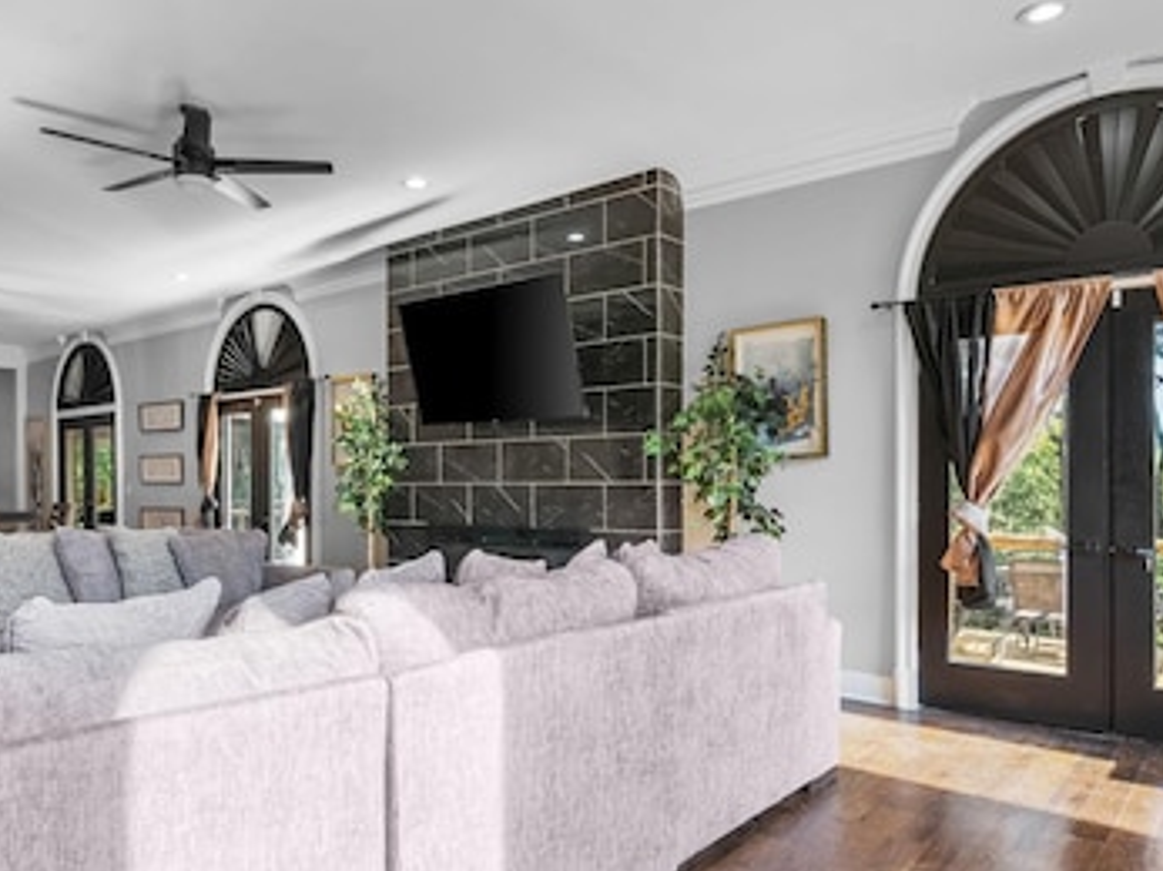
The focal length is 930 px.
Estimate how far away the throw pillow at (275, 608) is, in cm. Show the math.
Endpoints: (217, 633), (335, 591)
Real span ≈ 30.3 cm
Span in pixels = √((335 − 217)² + (633 − 591)²) = 125 px
Depth = focal length × real span ÷ span in pixels = 930 × 30.3 ÷ 125 = 225.4 cm
